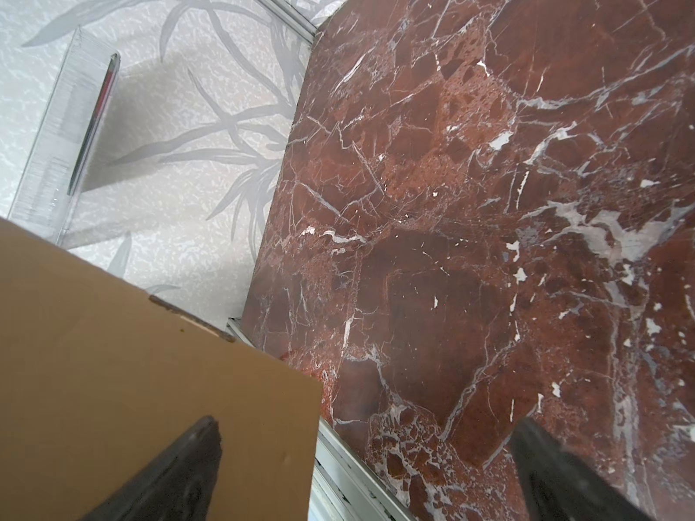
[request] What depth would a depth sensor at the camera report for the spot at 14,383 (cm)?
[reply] 8.7 centimetres
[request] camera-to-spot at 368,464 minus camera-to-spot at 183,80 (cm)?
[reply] -34.2 centimetres
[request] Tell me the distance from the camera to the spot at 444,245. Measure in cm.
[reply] 29.8 centimetres
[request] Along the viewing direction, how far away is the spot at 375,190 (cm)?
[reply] 40.7 centimetres
